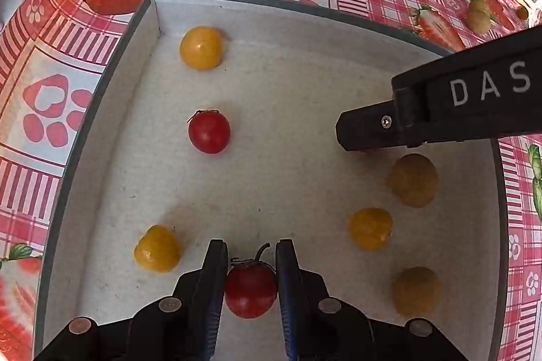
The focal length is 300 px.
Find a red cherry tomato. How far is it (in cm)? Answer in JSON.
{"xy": [208, 127], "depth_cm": 13.2}
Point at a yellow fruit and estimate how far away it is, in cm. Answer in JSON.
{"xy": [157, 252], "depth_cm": 11.2}
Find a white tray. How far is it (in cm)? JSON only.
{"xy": [297, 66], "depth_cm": 16.7}
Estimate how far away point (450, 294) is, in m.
0.128
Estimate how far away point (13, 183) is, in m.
0.120
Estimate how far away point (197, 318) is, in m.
0.074
